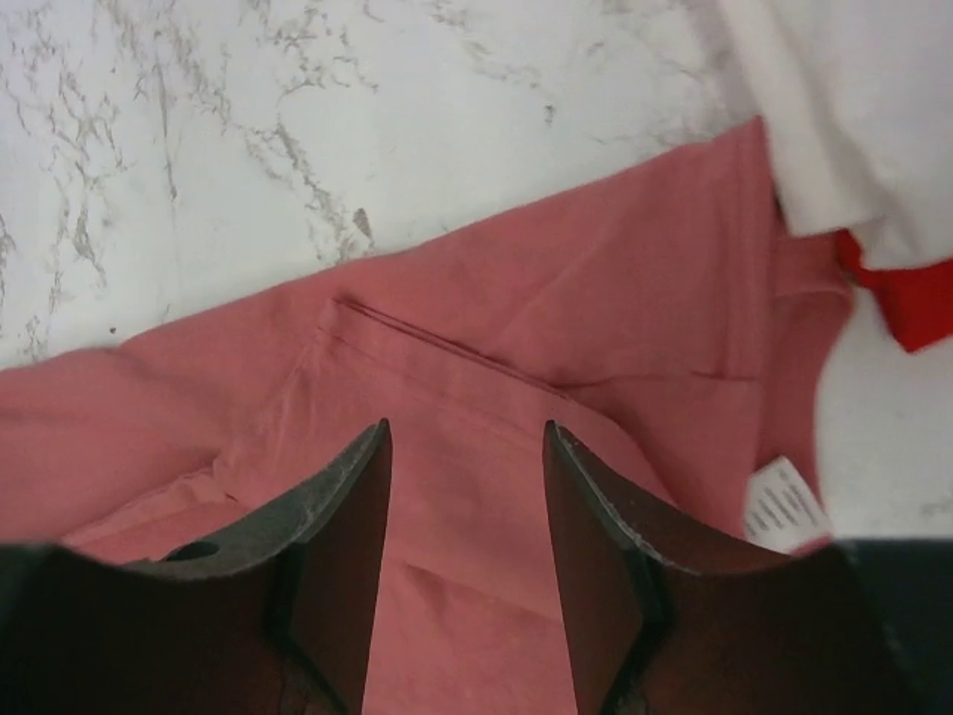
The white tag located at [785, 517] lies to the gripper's right.
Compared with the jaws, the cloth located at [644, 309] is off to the right.
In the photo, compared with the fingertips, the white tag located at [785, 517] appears lower.
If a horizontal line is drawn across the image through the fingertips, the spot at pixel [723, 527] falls below it.
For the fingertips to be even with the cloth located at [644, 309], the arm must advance 2 inches.
